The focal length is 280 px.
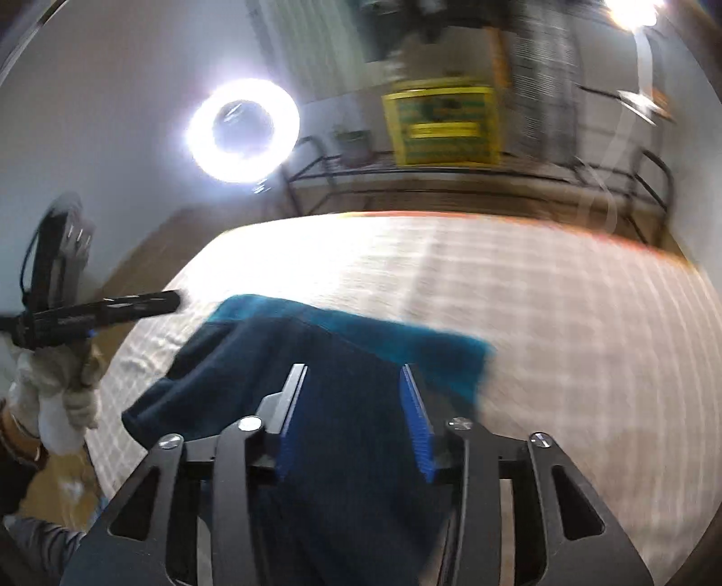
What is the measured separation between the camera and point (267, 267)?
0.450m

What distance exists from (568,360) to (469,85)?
84.5 centimetres

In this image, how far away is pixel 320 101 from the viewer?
841 mm

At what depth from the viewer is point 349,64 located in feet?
2.283

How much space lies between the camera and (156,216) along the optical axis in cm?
185.6

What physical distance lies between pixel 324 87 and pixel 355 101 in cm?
13.4

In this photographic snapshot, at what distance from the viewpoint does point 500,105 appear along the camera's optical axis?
23.64 inches

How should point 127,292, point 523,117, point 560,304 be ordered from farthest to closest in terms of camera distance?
1. point 127,292
2. point 523,117
3. point 560,304

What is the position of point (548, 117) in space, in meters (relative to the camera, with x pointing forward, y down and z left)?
(0.463, -0.478, -0.503)

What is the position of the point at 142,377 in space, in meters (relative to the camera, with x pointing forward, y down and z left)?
(0.334, 0.128, 0.349)

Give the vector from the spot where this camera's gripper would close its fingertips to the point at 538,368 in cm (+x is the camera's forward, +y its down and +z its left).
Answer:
(8.8, 3.1, -17.5)

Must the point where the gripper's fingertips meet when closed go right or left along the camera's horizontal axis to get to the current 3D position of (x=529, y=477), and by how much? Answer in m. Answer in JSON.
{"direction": "right", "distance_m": 0.046}

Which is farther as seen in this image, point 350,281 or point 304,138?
point 304,138

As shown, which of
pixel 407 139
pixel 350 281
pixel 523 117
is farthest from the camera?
pixel 407 139

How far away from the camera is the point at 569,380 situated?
197 millimetres

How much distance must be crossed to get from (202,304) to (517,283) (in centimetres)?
48.7

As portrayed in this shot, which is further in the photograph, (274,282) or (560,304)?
(274,282)

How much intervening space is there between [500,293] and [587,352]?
0.129 metres

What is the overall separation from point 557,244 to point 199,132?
2.591 feet

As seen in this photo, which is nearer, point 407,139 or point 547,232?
point 547,232

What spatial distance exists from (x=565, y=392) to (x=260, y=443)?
0.848ft

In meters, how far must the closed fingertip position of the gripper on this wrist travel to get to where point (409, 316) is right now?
0.184

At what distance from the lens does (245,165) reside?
0.600m

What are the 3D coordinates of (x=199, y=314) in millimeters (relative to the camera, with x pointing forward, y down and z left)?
(410, 26, 267)

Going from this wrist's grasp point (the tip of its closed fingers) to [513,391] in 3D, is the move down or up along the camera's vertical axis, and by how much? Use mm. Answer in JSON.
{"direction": "down", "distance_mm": 47}

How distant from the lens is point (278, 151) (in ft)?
1.981

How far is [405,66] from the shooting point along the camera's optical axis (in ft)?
2.160
